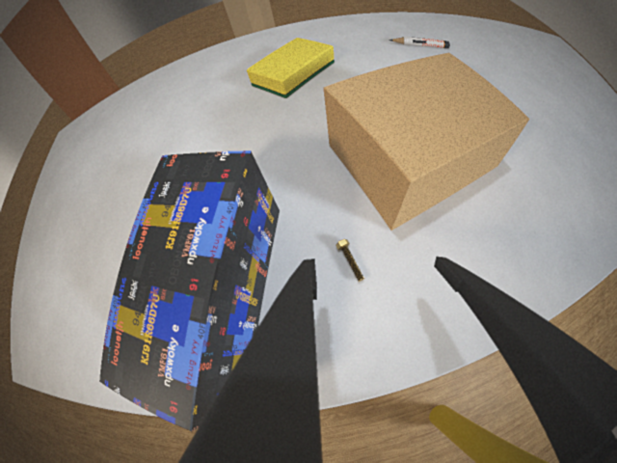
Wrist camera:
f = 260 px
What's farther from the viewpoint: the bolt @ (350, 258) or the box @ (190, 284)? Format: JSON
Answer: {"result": "bolt"}
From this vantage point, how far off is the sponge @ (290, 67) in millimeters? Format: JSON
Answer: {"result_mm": 273}
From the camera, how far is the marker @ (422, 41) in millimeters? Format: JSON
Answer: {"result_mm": 307}
